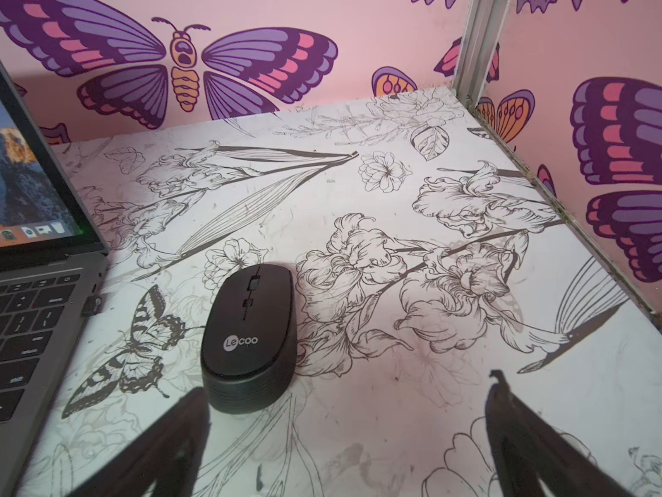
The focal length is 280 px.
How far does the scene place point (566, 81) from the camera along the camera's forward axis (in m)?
0.261

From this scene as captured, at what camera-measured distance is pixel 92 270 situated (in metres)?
0.241

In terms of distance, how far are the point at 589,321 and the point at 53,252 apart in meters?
0.422

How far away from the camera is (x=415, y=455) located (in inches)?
6.12

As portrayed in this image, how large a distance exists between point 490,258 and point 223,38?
0.387 m

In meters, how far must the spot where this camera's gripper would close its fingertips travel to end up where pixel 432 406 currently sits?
0.100

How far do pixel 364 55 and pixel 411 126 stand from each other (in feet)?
0.414

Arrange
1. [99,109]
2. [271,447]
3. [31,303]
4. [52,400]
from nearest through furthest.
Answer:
[271,447] < [52,400] < [31,303] < [99,109]

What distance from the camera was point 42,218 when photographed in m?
0.236

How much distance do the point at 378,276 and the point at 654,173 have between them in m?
0.229

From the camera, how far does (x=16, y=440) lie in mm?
171

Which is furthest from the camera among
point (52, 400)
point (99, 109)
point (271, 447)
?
point (99, 109)

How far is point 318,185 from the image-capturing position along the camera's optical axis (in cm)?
29.3

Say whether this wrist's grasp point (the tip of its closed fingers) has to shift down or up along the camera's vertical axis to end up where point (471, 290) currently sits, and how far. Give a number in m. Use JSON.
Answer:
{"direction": "up", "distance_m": 0.020}

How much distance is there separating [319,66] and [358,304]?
1.064 ft

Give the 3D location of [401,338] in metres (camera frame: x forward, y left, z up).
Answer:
(0.193, -0.050, -0.059)

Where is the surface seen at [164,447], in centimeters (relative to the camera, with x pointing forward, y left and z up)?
(7.6, 4.3, -4.8)

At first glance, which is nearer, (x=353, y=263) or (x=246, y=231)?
(x=353, y=263)

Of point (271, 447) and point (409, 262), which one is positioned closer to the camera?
point (271, 447)

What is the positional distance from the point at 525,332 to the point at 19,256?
40.5 centimetres

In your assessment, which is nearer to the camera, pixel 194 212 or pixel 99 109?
pixel 194 212

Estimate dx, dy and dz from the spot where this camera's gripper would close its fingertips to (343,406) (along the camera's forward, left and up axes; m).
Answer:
(0.078, -0.002, -0.042)

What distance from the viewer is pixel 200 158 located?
340 mm

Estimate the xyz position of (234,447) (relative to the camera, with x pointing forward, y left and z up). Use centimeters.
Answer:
(16.9, 5.6, -10.9)

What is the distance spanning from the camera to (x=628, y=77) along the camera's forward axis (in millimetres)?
209

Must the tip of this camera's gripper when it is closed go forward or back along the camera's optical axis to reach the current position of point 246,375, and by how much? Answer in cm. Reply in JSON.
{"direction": "forward", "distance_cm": 6.8}

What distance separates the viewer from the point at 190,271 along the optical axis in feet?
0.798
